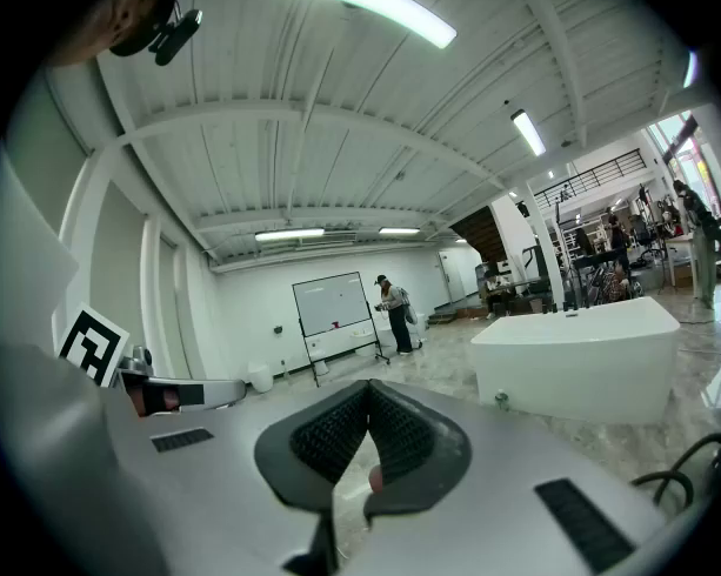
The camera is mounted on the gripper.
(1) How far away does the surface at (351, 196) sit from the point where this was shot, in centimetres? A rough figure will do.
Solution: About 298 cm from the camera.
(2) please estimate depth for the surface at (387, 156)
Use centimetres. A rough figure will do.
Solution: The surface at (387, 156) sits about 219 cm away.
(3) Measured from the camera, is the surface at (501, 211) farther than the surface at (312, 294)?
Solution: Yes
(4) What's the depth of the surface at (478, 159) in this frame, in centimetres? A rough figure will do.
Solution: It's 237 cm away.
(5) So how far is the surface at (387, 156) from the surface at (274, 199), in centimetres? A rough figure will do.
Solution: Looks like 177 cm.
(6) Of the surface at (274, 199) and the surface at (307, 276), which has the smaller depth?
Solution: Closer: the surface at (274, 199)
